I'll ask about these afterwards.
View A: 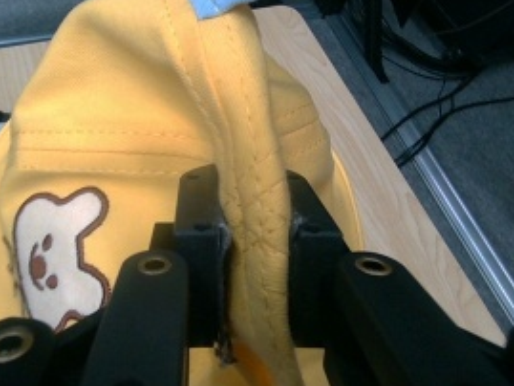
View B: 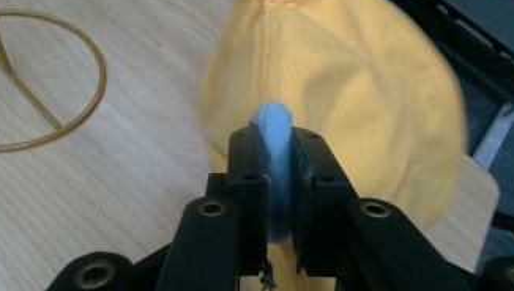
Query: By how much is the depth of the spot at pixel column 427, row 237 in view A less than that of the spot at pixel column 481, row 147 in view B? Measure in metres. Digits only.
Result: 1.006
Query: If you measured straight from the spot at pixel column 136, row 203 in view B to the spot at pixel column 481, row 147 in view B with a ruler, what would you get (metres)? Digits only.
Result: 1.605
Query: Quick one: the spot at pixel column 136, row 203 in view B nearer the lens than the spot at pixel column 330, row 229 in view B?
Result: no
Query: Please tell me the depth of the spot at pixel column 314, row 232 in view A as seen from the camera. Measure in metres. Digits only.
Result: 0.082
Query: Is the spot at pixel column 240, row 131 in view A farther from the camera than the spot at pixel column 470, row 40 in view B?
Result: no
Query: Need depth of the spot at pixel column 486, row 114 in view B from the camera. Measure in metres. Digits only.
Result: 1.620
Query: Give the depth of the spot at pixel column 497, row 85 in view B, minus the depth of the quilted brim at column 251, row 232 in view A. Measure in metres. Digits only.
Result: 1.682
